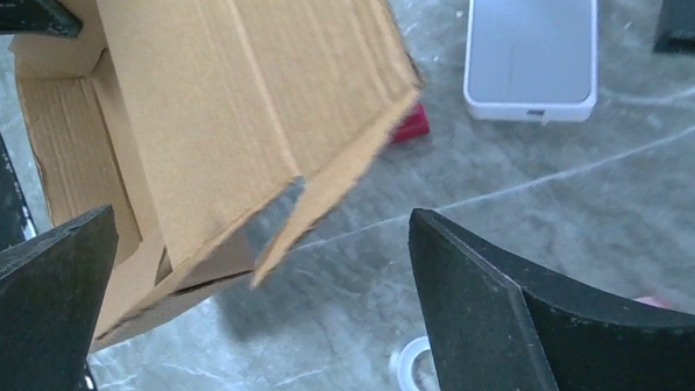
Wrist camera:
Query: Which one's closer to the fingers, the box at x=220, y=101 or the white case at x=532, y=78? Answer in JSON.
Result: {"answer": "box"}
